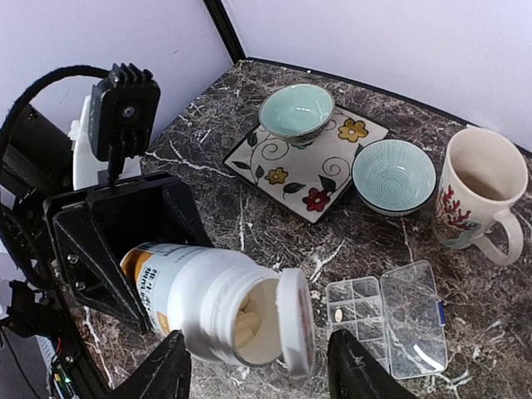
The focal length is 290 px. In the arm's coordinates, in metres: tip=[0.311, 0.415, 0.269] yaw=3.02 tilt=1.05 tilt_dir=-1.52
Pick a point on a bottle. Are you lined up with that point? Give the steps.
Bottle: at (243, 313)
Where the gripper would land if lowered straight down: (259, 344)
Error right in the picture ≈ -0.002 m
Error up in the picture ≈ 0.011 m
Picture right, in the arm's axes = (cos(yaw), sin(yaw)) = (cos(3.02), sin(3.02)) = (-0.993, 0.121)
Picture up, in the arm's axes = (-sin(yaw), cos(yaw)) = (-0.121, -0.993)
Move = error right * picture right + error up * picture up = -0.002 * (-0.993, 0.121) + 0.011 * (-0.121, -0.993) = (0.001, -0.011) m
Target = tip + move = (0.311, 0.415) + (0.001, -0.011) = (0.312, 0.404) m
Distance to move = sqrt(0.001^2 + (-0.011)^2) = 0.011 m
Lined up (within 0.02 m)? 0.011 < 0.02, so yes
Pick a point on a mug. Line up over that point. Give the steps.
Mug: at (485, 174)
Where the gripper would land if lowered straight down: (259, 344)
Error right in the picture ≈ 0.223 m
Error up in the picture ≈ 0.156 m
Picture right, in the arm's axes = (cos(yaw), sin(yaw)) = (cos(3.02), sin(3.02)) = (-0.993, 0.121)
Picture up, in the arm's axes = (-sin(yaw), cos(yaw)) = (-0.121, -0.993)
Move = error right * picture right + error up * picture up = 0.223 * (-0.993, 0.121) + 0.156 * (-0.121, -0.993) = (-0.240, -0.128) m
Target = tip + move = (0.311, 0.415) + (-0.240, -0.128) = (0.071, 0.287) m
Distance to move = sqrt((-0.240)^2 + (-0.128)^2) = 0.272 m
Lined up before the move (within 0.02 m)? 0.272 >= 0.02, so no
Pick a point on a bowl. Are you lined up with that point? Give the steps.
Bowl: at (394, 174)
Where the gripper would land if lowered straight down: (259, 344)
Error right in the picture ≈ 0.128 m
Error up in the picture ≈ 0.221 m
Picture right, in the arm's axes = (cos(yaw), sin(yaw)) = (cos(3.02), sin(3.02)) = (-0.993, 0.121)
Picture up, in the arm's axes = (-sin(yaw), cos(yaw)) = (-0.121, -0.993)
Move = error right * picture right + error up * picture up = 0.128 * (-0.993, 0.121) + 0.221 * (-0.121, -0.993) = (-0.154, -0.204) m
Target = tip + move = (0.311, 0.415) + (-0.154, -0.204) = (0.157, 0.211) m
Distance to move = sqrt((-0.154)^2 + (-0.204)^2) = 0.256 m
Lined up (within 0.02 m)? 0.256 >= 0.02, so no
